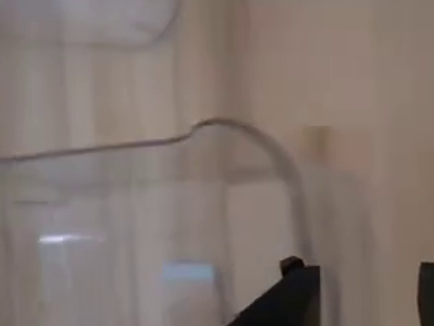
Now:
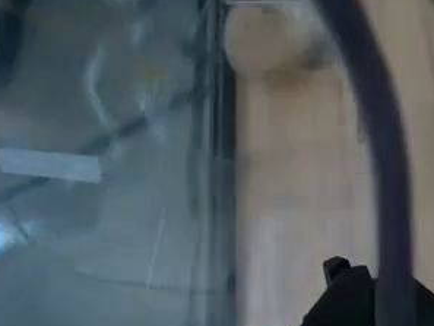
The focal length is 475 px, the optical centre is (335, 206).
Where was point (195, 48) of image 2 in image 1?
out of view
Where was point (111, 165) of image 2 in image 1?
out of view
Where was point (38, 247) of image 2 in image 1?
out of view
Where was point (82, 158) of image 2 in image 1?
out of view
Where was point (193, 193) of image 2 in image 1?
out of view
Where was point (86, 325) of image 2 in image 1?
out of view
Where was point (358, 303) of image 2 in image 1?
on the gripper
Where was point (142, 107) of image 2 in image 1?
out of view
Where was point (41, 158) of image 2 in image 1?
out of view
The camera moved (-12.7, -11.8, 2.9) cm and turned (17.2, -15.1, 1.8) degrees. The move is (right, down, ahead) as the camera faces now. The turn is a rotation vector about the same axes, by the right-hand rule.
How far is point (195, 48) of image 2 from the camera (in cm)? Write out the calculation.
Match in image 1: out of view, so can't triangulate
Depth by eye: about 48.7 cm
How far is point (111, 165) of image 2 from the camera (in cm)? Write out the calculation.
Match in image 1: out of view, so can't triangulate
Depth by eye: about 48.0 cm
